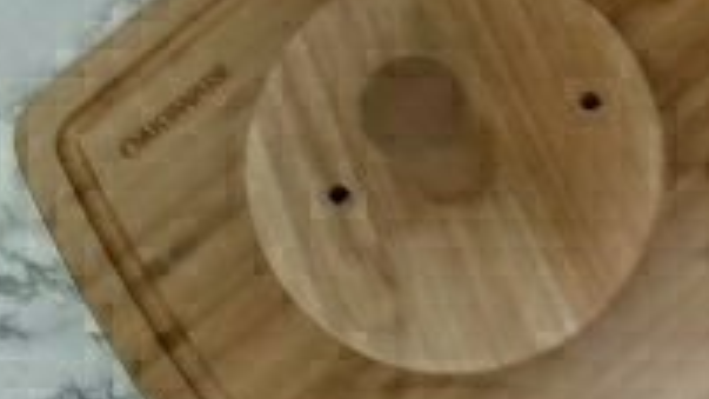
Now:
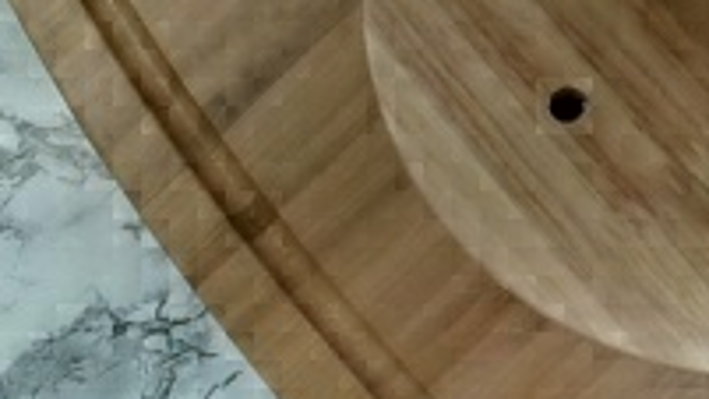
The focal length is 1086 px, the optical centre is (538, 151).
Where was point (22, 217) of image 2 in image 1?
[24, 324]
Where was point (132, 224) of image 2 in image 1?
[96, 334]
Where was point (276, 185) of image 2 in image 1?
[187, 317]
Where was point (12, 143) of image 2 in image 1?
[22, 275]
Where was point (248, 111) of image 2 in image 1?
[175, 269]
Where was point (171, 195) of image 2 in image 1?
[122, 322]
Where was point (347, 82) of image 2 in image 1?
[238, 256]
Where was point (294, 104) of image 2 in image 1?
[204, 267]
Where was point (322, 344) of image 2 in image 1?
out of view
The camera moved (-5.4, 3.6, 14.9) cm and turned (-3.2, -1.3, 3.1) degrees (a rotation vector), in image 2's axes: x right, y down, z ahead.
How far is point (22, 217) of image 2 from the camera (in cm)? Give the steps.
In image 1: (24, 324)
Lens distortion: small
Corrected for the turn = (24, 324) rotated by (3.2, 1.3, -3.1) degrees = (66, 287)
Parallax in y = 287 - 217 = 70 px
Pixels from centre = 287 - 151 = 136 px
Depth = (focal length * move down - pixels from centre * move ahead) / parallax = (1086 * 3.6 - 136 * 14.9) / 70 = (3909.6 - 2026.4) / 70 = 1883.2 / 70 = 26.9 cm
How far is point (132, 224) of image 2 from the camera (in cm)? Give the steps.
In image 1: (96, 334)
Lens distortion: small
Corrected for the turn = (96, 334) rotated by (3.2, 1.3, -3.1) degrees = (137, 293)
Parallax in y = 293 - 224 = 69 px
Pixels from centre = 293 - 151 = 142 px
Depth = (focal length * move down - pixels from centre * move ahead) / parallax = (1086 * 3.6 - 142 * 14.9) / 69 = (3909.6 - 2115.8) / 69 = 1793.8 / 69 = 26.0 cm
